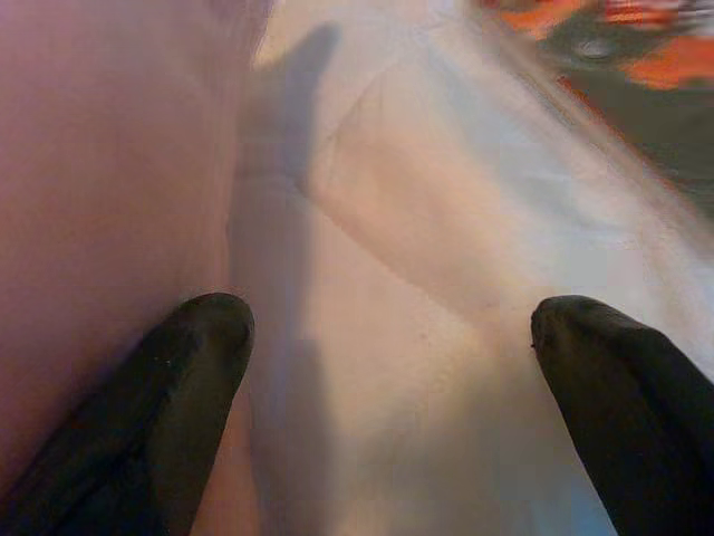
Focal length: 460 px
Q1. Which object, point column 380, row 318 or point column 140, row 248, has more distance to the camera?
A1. point column 380, row 318

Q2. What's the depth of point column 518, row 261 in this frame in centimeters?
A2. around 13.1 centimeters

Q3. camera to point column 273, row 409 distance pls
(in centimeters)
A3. around 13.4 centimeters

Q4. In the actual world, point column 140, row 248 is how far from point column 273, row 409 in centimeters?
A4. around 6.7 centimeters

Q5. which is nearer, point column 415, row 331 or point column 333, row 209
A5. point column 415, row 331

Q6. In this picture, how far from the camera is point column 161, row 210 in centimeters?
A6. around 9.6 centimeters

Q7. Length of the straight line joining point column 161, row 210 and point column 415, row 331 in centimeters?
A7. around 7.5 centimeters

